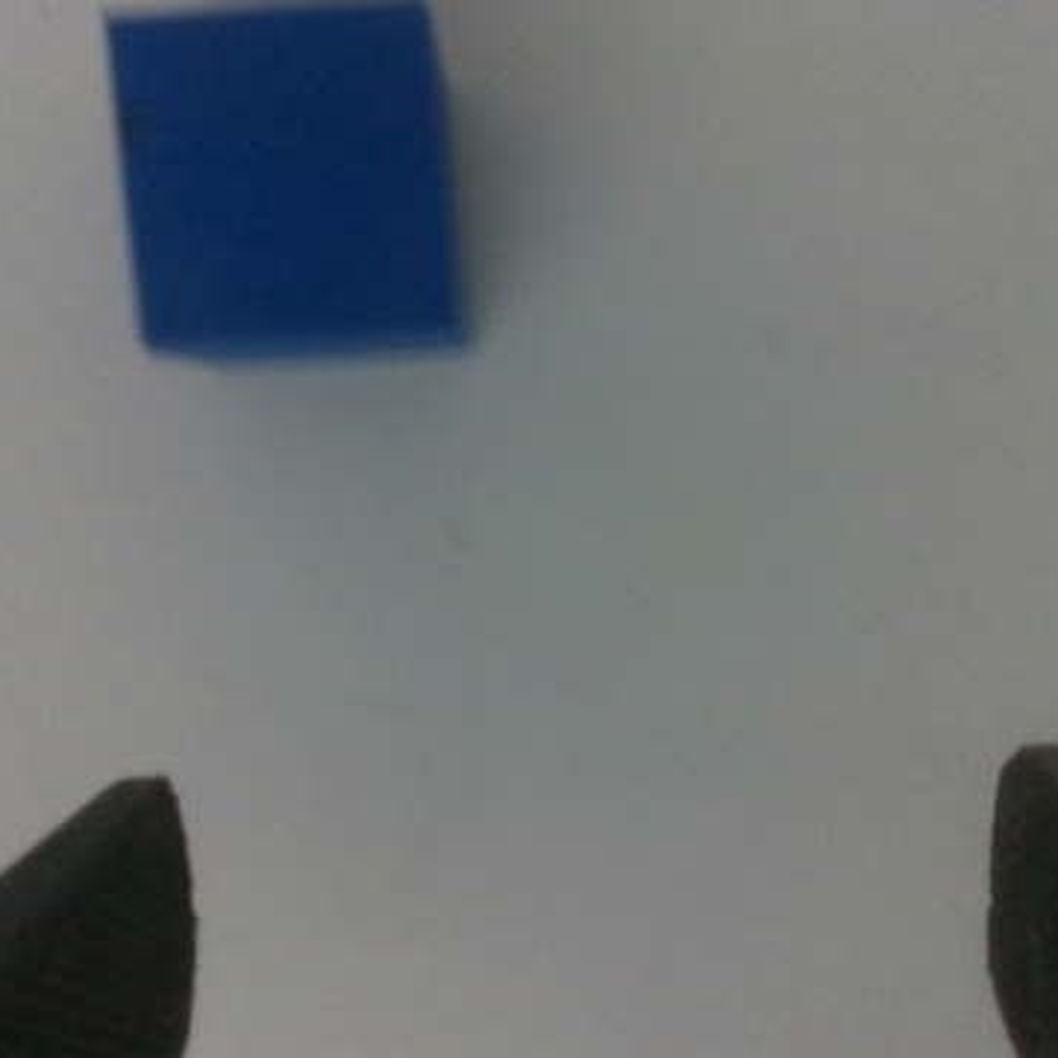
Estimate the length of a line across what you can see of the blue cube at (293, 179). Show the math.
Real span ≈ 5.0 cm
Edges: (124, 193), (450, 168)
Apparent span = √((450 − 124)² + (193 − 168)²) = 327 px
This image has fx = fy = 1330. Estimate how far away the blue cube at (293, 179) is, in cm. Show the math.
Distance from the camera = focal length × real span ÷ apparent span = 1330 × 5.0 ÷ 327 = 20.3 cm
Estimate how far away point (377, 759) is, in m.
0.259
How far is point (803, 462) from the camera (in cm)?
25.9
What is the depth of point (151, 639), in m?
0.257
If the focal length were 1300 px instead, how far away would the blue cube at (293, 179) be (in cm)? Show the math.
Distance from the camera = focal length × real span ÷ apparent span = 1300 × 5.0 ÷ 327 = 19.9 cm
